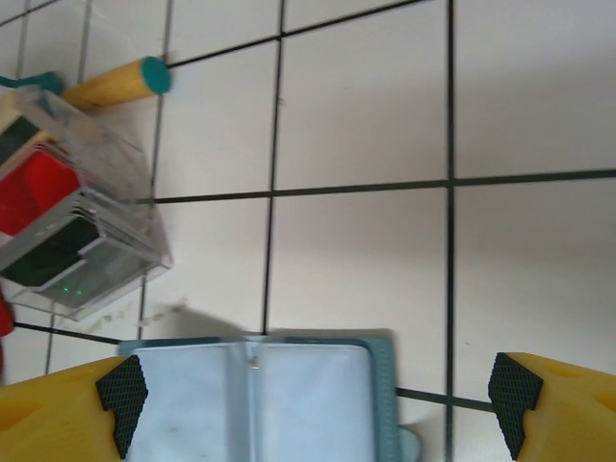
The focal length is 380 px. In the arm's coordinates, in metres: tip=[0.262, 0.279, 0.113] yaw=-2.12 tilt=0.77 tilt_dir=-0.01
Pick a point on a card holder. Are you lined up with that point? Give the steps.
Card holder: at (251, 398)
Spot straight below the gripper: (409, 339)
Offset right in the image ≈ -0.089 m
Offset up in the image ≈ -0.035 m
Image right, in the arm's axes = (cos(yaw), sin(yaw)) = (cos(-2.12), sin(-2.12)) = (-0.522, -0.853)
Image up, in the arm's axes = (-sin(yaw), cos(yaw)) = (0.853, -0.522)
Move = offset right × image right + offset up × image up = -0.089 × (-0.522, -0.853) + (-0.035) × (0.853, -0.522) = (0.017, 0.094) m
Target = tip + move = (0.262, 0.279) + (0.017, 0.094) = (0.279, 0.373) m
Distance to move = √(0.017² + 0.094²) = 0.096 m
Lined up (within 0.02 m)? 0.096 ≥ 0.02, so no
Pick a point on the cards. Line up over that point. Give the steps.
Cards: at (34, 188)
Spot straight below the gripper: (409, 339)
Offset right in the image ≈ -0.216 m
Offset up in the image ≈ 0.092 m
Image right, in the arm's axes = (cos(yaw), sin(yaw)) = (cos(-2.12), sin(-2.12)) = (-0.522, -0.853)
Image up, in the arm's axes = (-sin(yaw), cos(yaw)) = (0.853, -0.522)
Move = offset right × image right + offset up × image up = -0.216 × (-0.522, -0.853) + 0.092 × (0.853, -0.522) = (0.191, 0.136) m
Target = tip + move = (0.262, 0.279) + (0.191, 0.136) = (0.453, 0.415) m
Distance to move = √(0.191² + 0.136²) = 0.234 m
Lined up before moving (within 0.02 m)? 0.234 ≥ 0.02, so no
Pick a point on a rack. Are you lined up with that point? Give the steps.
Rack: at (107, 261)
Spot straight below the gripper: (409, 339)
Offset right in the image ≈ -0.174 m
Offset up in the image ≈ 0.046 m
Image right, in the arm's axes = (cos(yaw), sin(yaw)) = (cos(-2.12), sin(-2.12)) = (-0.522, -0.853)
Image up, in the arm's axes = (-sin(yaw), cos(yaw)) = (0.853, -0.522)
Move = offset right × image right + offset up × image up = -0.174 × (-0.522, -0.853) + 0.046 × (0.853, -0.522) = (0.130, 0.124) m
Target = tip + move = (0.262, 0.279) + (0.130, 0.124) = (0.392, 0.403) m
Distance to move = √(0.130² + 0.124²) = 0.180 m
Lined up (within 0.02 m)? 0.180 ≥ 0.02, so no
